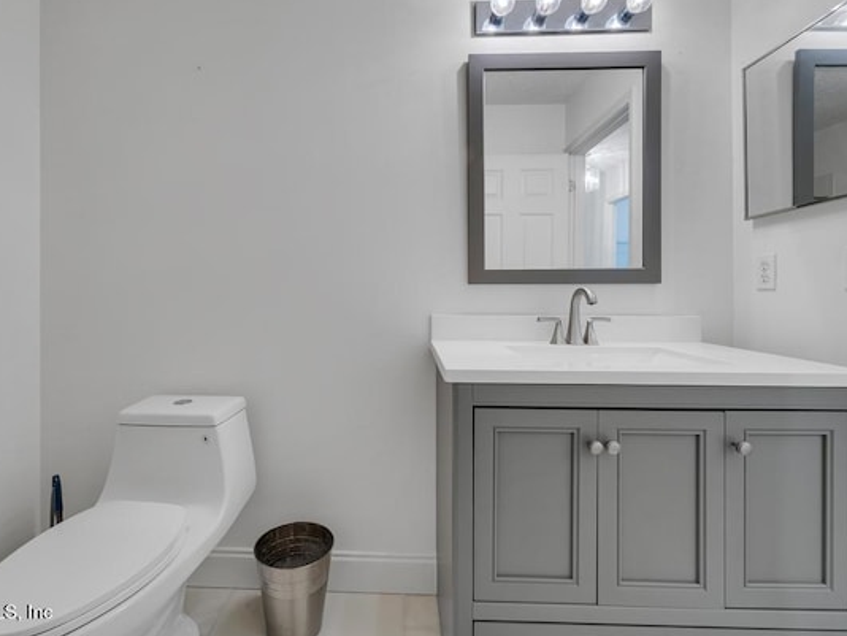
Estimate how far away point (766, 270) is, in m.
1.375
